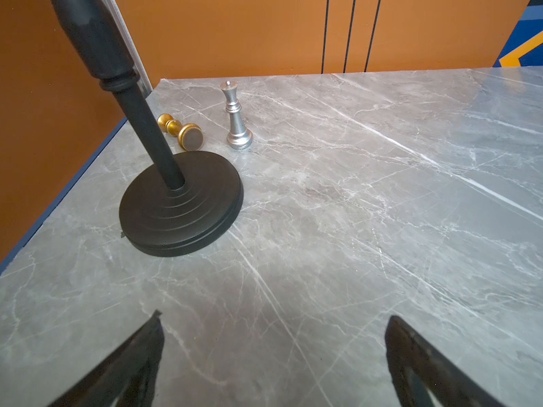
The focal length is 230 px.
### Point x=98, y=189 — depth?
~0.247 m

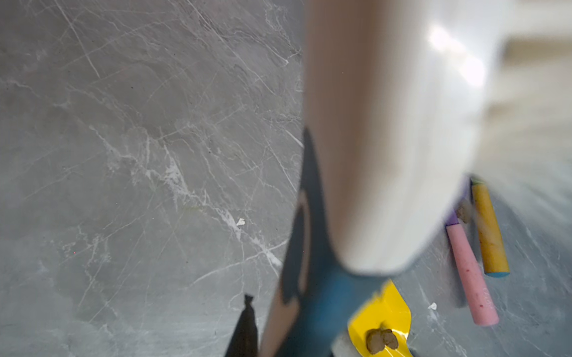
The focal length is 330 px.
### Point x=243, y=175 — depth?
~0.300 m

